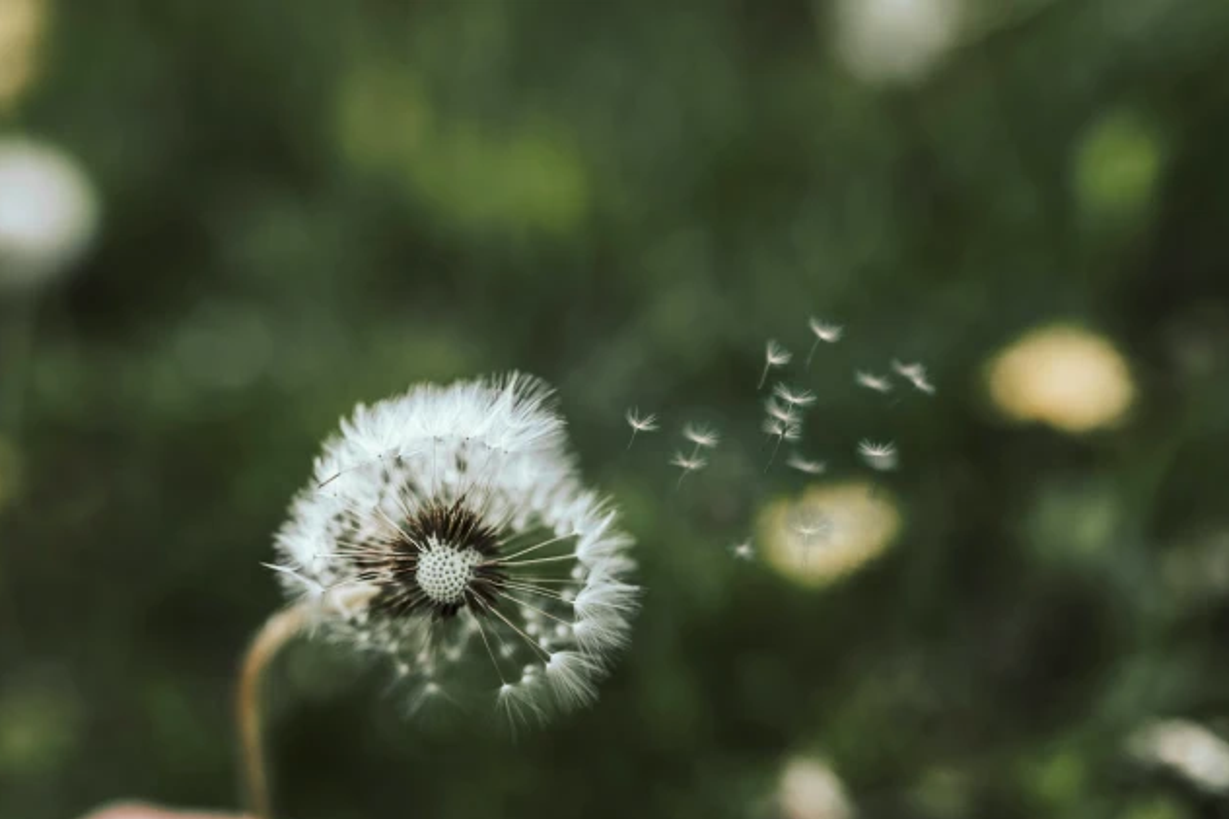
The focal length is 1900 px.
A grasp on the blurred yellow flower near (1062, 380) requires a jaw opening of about 4.0 cm.
